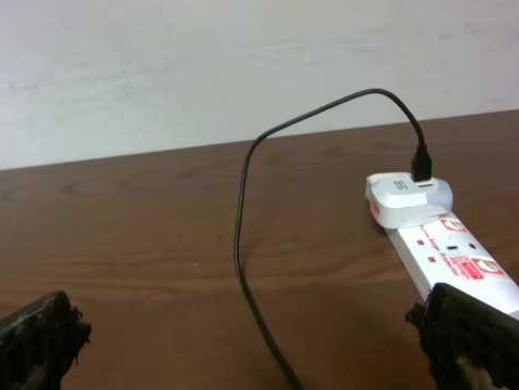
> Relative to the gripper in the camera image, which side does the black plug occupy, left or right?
Right.
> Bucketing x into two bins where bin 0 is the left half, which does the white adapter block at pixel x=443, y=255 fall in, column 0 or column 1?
Column 1.
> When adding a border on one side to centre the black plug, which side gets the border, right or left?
Right.
